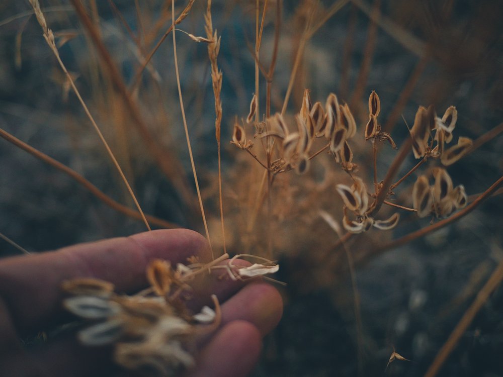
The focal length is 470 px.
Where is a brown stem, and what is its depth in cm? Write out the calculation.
Pixel: (391, 175)
Edges: (371, 216), (409, 137)
Size in the image = √((409 - 371)² + (216 - 137)²) = 88 px
Actual size ≈ 2.6 cm
Distance from the camera = focal length · actual size / size in the image = 470 · 2.6 / 88 = 13.9 cm
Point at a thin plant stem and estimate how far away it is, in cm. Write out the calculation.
Pixel: (408, 173)
Edges: (390, 189), (426, 158)
Size in the image = √((426 - 390)² + (189 - 158)²) = 48 px
Actual size ≈ 1.5 cm
Distance from the camera = focal length · actual size / size in the image = 470 · 1.5 / 48 = 14.7 cm
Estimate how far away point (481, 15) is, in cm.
18.1
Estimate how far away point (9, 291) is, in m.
0.151
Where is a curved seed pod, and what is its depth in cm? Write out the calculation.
Pixel: (91, 307)
Edges: (63, 304), (120, 310)
Size in the image = √((120 - 63)² + (310 - 304)²) = 57 px
Actual size ≈ 1.5 cm
Distance from the camera = focal length · actual size / size in the image = 470 · 1.5 / 57 = 12.4 cm
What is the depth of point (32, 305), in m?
0.155
